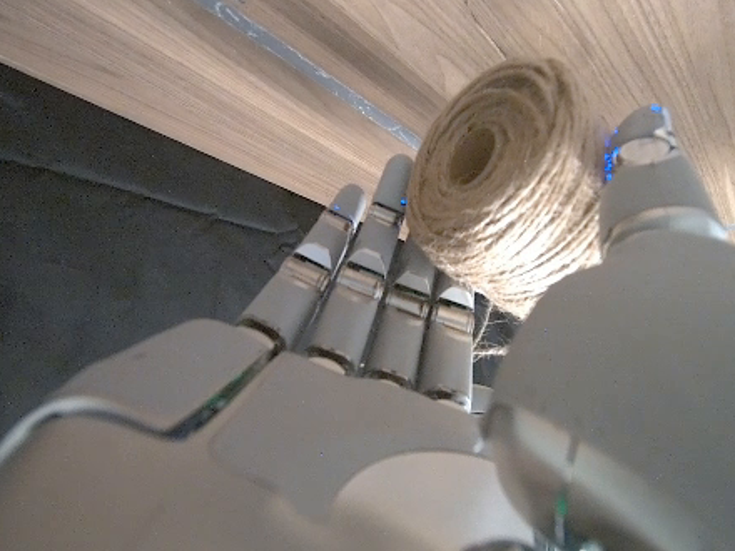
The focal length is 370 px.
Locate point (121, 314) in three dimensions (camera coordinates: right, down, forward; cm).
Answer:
(-29.0, 4.5, 48.1)

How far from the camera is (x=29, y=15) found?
0.367 meters

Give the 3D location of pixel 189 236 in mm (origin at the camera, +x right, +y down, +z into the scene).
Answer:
(-232, -47, 529)

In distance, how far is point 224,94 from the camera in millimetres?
418

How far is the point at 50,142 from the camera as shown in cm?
46.3

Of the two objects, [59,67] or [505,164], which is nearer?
[505,164]

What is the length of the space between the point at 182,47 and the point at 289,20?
0.380 ft

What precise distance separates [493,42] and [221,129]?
0.337 meters

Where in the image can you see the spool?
[513, 179]

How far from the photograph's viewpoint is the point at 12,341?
0.432 metres

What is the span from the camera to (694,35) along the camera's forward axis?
0.243 meters

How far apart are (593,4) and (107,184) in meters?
0.524

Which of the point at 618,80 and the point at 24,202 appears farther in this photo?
the point at 24,202

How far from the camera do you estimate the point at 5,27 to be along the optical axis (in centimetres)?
38.9

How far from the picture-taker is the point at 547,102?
0.095 meters

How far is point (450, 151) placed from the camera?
0.117 m

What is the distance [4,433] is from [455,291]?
51.7cm

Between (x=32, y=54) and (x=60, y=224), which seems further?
(x=60, y=224)
